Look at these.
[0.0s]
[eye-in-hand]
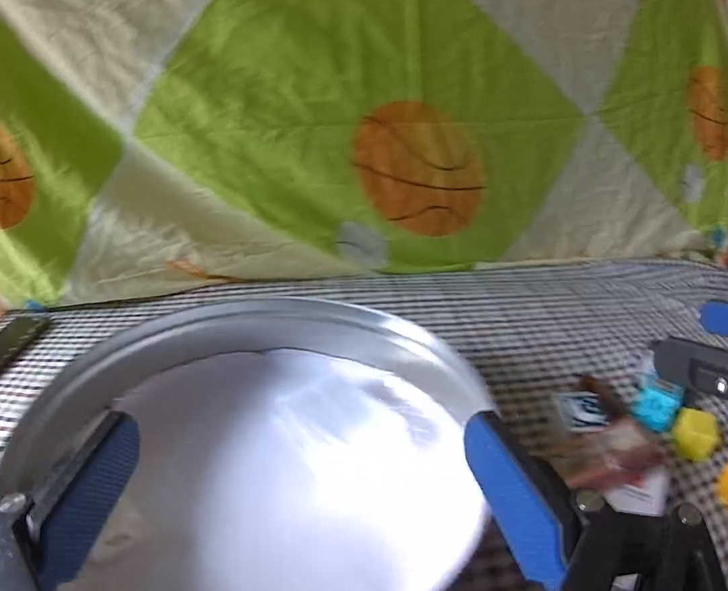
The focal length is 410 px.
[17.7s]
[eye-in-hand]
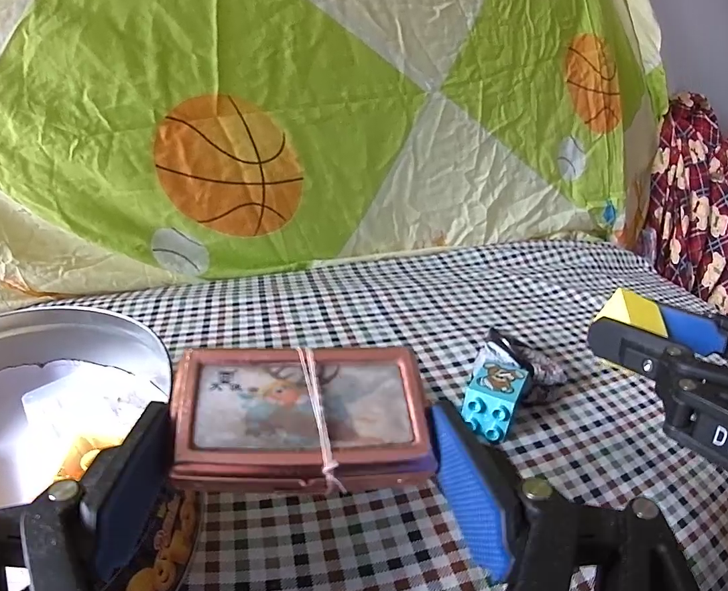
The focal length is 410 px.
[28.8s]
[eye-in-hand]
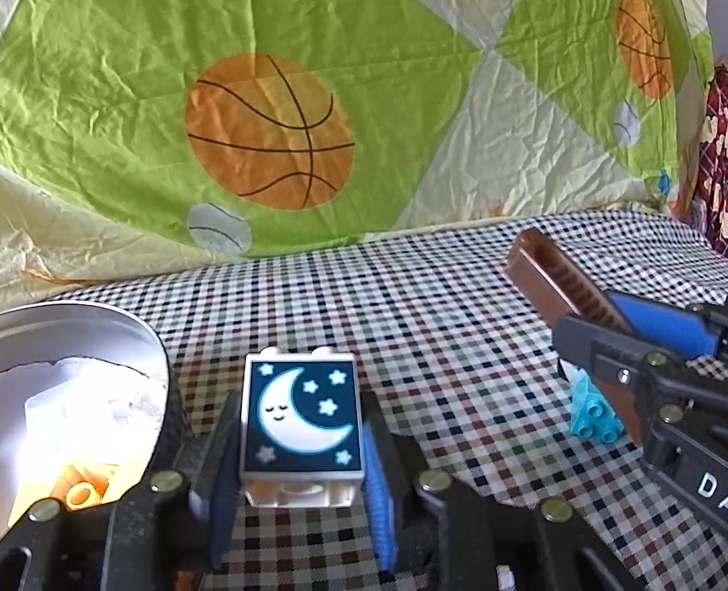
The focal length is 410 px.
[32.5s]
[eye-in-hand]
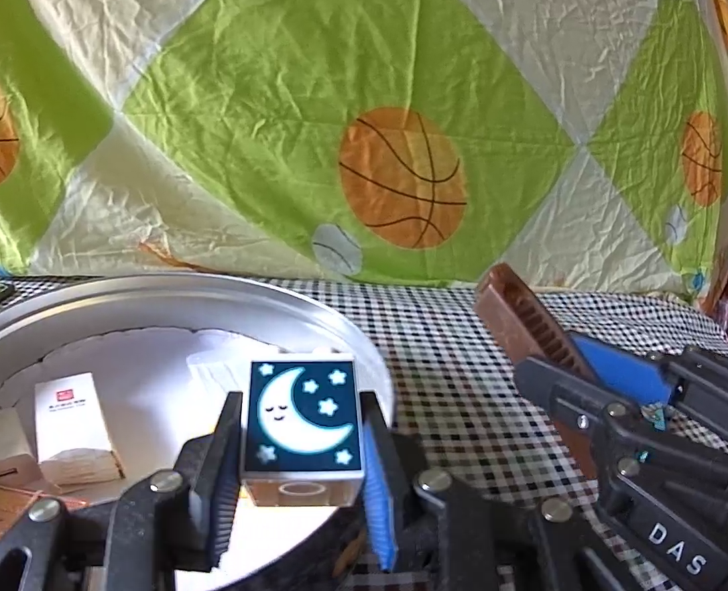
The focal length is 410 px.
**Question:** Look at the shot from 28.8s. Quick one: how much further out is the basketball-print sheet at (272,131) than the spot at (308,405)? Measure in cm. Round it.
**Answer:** 24

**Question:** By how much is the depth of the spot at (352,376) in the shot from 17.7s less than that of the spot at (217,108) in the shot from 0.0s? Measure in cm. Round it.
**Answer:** 25

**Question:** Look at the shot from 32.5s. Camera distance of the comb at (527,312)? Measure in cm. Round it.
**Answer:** 16

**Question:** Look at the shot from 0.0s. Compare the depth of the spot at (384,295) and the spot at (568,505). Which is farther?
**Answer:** spot at (384,295)

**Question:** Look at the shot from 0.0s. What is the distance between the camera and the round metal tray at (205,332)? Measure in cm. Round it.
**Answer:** 30

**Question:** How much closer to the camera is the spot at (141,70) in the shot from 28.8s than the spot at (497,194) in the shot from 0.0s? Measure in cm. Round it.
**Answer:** 19

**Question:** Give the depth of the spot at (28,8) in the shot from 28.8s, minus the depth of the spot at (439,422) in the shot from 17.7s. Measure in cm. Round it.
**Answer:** 9

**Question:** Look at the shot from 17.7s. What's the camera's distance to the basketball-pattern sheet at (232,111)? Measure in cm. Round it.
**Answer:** 36

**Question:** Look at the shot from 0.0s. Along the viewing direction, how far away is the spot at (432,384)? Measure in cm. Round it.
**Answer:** 26

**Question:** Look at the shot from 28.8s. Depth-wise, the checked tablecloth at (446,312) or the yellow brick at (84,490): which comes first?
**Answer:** yellow brick

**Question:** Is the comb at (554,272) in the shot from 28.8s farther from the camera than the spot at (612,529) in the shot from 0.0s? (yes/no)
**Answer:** Yes

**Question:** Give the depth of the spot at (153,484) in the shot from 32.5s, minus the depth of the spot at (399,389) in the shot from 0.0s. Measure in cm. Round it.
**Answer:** -22

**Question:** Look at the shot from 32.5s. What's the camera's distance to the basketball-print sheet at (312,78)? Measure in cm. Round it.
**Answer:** 37

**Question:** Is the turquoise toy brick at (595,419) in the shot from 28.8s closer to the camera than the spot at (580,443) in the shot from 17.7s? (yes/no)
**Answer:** Yes

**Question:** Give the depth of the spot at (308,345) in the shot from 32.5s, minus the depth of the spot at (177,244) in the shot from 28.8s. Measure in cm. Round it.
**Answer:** -9

